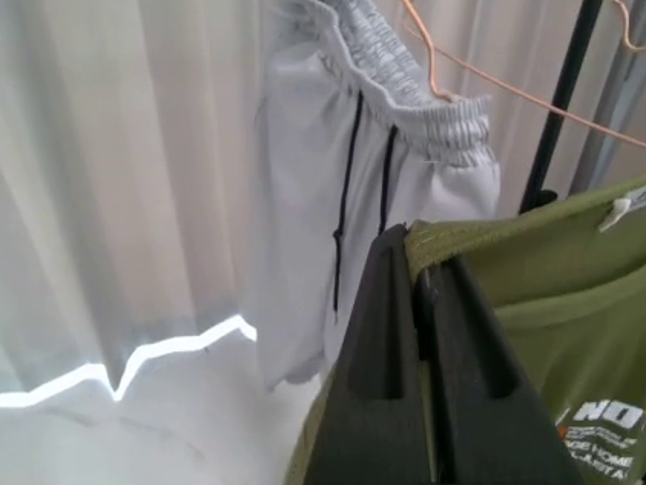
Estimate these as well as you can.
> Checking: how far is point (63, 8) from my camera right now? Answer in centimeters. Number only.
92.0
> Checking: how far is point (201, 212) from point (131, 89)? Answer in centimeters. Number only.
33.7
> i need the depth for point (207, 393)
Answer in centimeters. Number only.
129.7
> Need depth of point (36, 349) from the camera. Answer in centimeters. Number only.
125.3
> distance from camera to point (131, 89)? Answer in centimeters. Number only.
103.7
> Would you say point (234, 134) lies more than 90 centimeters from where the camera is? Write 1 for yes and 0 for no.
1
